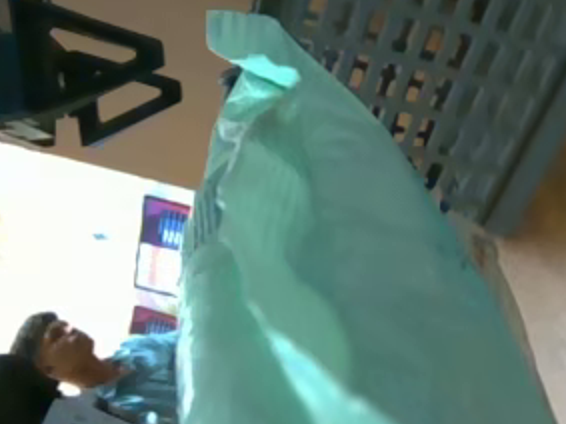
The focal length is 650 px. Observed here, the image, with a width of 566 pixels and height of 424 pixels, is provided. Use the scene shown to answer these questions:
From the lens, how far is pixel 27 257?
3103 mm

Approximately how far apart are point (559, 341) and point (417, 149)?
7.33 inches

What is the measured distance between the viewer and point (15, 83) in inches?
14.06

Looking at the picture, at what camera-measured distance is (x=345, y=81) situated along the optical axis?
48.1 cm

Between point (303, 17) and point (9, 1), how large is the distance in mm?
183

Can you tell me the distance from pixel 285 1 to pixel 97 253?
2.793 meters

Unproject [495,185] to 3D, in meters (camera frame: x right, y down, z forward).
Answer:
(0.185, -0.023, 0.548)

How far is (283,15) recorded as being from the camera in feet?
1.466

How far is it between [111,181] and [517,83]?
2669mm

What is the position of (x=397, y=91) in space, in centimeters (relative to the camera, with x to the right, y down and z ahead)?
(8.8, -9.2, 49.1)

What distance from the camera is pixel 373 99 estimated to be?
0.493 metres

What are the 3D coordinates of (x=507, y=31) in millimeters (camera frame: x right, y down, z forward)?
(167, -134, 467)

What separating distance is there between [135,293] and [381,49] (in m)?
2.805

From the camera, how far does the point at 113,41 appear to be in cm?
36.8

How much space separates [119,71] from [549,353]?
365mm

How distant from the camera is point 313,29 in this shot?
45.6cm

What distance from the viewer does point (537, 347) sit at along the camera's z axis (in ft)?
1.634

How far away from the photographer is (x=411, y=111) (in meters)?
0.501
